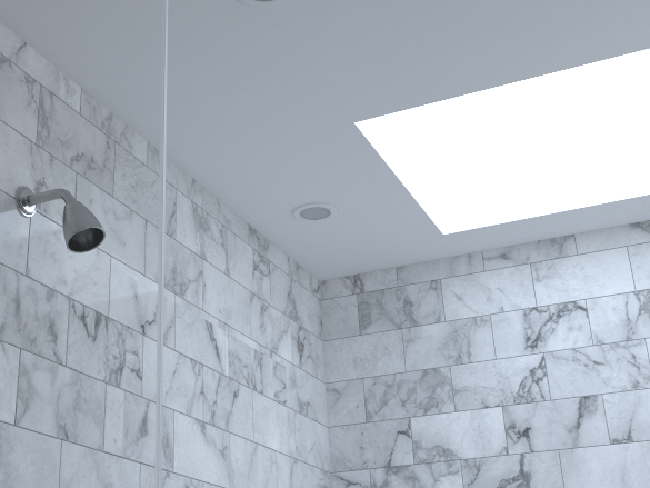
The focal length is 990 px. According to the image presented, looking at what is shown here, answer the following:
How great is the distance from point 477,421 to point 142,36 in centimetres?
293

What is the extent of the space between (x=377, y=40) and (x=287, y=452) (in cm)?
236

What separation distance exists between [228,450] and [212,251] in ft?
4.05

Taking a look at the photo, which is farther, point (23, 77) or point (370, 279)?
point (370, 279)

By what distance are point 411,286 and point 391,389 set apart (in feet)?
2.29

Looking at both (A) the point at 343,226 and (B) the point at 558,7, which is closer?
(B) the point at 558,7

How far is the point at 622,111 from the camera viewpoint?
6.13 metres

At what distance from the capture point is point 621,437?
5318 millimetres

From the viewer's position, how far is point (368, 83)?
5675 millimetres

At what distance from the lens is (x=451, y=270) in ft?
20.3

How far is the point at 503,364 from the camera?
227 inches

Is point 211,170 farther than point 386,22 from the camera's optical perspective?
Yes

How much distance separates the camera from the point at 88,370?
4.94 metres

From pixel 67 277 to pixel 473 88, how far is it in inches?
97.9

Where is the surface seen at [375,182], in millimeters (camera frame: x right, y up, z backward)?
(296, 366, -5930)

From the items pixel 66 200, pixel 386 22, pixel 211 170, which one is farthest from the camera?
pixel 211 170

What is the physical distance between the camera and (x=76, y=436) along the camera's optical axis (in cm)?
470

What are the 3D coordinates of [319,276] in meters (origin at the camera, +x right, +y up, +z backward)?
(-0.04, -0.21, -6.40)

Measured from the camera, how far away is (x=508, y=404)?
18.4 ft

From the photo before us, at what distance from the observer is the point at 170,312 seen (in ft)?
17.7

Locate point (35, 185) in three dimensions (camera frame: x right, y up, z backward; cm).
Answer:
(-162, 33, -538)

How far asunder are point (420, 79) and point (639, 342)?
1880 mm

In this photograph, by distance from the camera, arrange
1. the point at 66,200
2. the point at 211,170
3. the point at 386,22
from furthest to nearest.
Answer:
the point at 211,170
the point at 386,22
the point at 66,200
